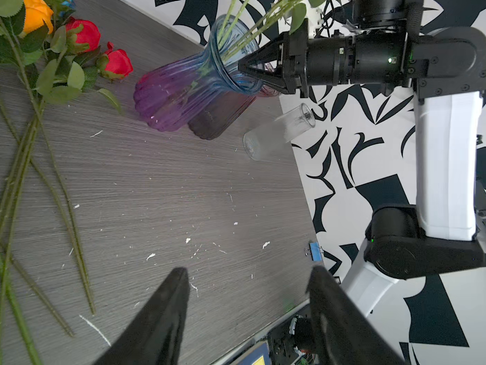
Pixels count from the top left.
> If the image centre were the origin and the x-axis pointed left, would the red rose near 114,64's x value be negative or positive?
Positive
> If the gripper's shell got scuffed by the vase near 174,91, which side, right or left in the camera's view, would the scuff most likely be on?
Left
